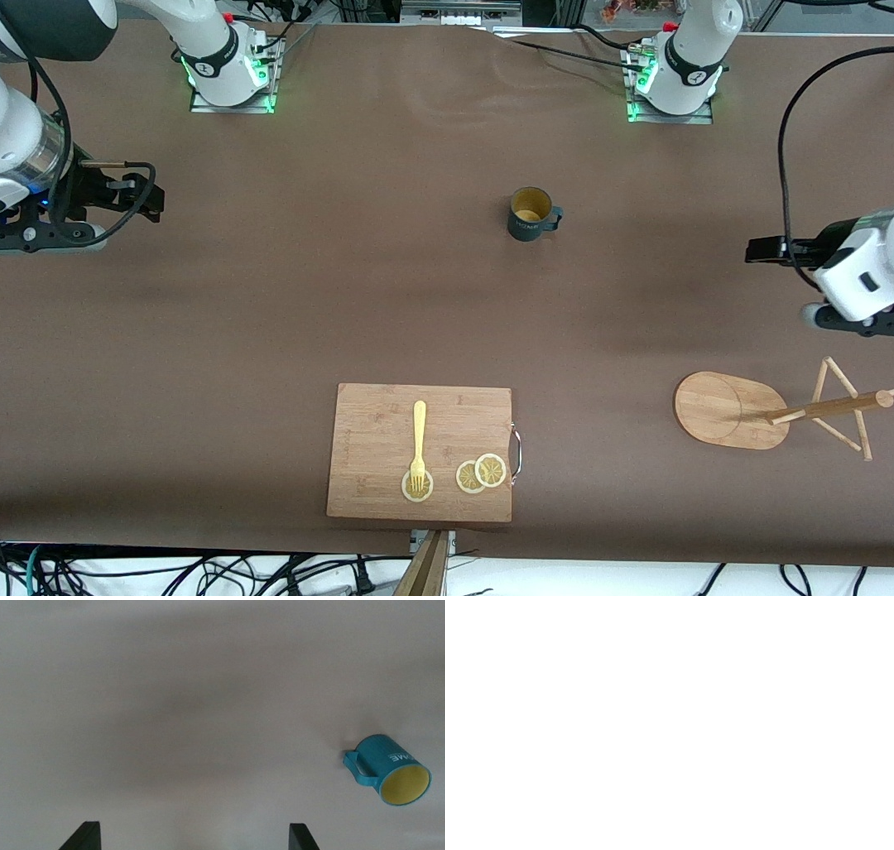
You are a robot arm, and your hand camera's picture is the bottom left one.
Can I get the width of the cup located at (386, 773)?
About 0.079 m
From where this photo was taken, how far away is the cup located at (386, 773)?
About 0.473 m
